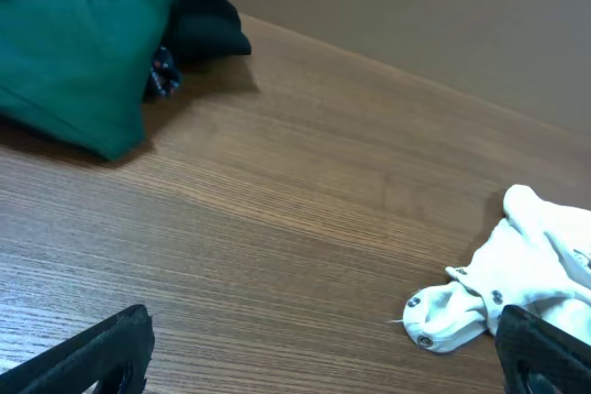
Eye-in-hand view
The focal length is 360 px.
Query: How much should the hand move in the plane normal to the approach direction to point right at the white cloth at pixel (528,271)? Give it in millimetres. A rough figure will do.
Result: 157 mm right, 102 mm down
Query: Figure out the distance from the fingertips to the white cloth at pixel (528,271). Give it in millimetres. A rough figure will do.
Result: around 242 mm
